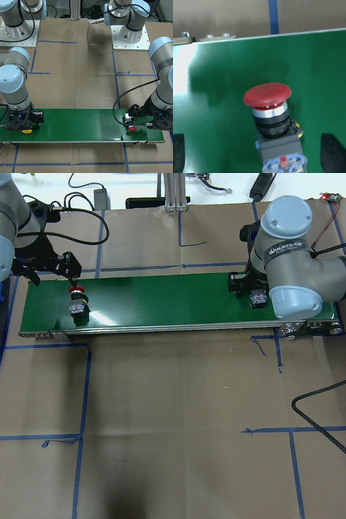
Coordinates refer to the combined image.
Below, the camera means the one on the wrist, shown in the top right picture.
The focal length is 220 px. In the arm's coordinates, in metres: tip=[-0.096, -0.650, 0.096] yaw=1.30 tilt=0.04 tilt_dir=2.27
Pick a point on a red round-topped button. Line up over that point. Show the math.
Red round-topped button: at (273, 119)
Going straight down, the gripper lands at: (250, 118)
Offset right in the image ≈ 0.019 m
Offset up in the image ≈ 0.002 m
Image right, in the arm's axes = (cos(yaw), sin(yaw)) = (cos(1.30), sin(1.30)) = (0.267, 0.964)
Image up, in the arm's axes = (-sin(yaw), cos(yaw)) = (-0.964, 0.267)
Move = offset right * image right + offset up * image up = 0.019 * (0.267, 0.964) + 0.002 * (-0.964, 0.267) = (0.003, 0.019) m
Target = tip + move = (-0.096, -0.650) + (0.003, 0.019) = (-0.093, -0.631) m
Distance to move = sqrt(0.003^2 + 0.019^2) = 0.019 m
Lined up to begin with (within 0.02 m)? 0.019 < 0.02, so yes
